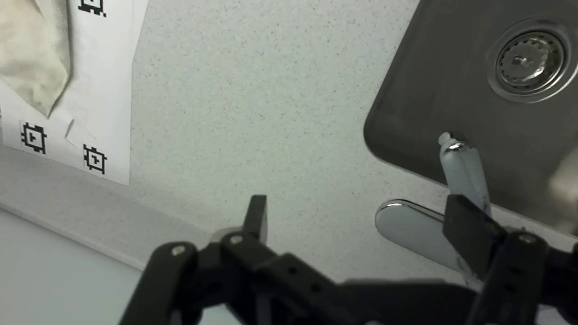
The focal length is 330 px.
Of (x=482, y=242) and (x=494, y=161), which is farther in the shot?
(x=494, y=161)

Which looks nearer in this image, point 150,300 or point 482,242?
point 150,300

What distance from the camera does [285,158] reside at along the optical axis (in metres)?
0.427

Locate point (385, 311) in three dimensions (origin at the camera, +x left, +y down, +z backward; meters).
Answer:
(-0.024, 0.037, -0.084)

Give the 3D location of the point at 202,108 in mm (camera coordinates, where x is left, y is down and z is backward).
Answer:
(113, -71, -426)

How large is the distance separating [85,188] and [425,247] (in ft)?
1.604

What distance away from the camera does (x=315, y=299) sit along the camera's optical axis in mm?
81

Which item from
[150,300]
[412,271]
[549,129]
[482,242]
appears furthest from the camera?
[549,129]

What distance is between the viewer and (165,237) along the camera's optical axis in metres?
0.462

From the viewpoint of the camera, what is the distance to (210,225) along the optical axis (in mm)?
496

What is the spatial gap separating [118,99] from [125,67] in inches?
1.82

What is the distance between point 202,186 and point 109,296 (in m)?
0.173

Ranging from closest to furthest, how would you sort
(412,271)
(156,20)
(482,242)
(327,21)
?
1. (482,242)
2. (327,21)
3. (156,20)
4. (412,271)

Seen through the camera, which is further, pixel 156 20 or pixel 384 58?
pixel 156 20

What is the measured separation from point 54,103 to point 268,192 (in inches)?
12.99

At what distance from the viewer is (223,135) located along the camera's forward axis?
0.434 m

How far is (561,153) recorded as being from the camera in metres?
0.490

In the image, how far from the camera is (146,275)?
96 millimetres

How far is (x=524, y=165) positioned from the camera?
1.667ft

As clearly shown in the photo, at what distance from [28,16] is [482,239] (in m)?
0.550

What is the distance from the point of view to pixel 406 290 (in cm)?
9.3

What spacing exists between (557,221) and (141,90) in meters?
0.633

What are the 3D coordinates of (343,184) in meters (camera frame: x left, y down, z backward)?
(-0.068, 0.027, -0.422)
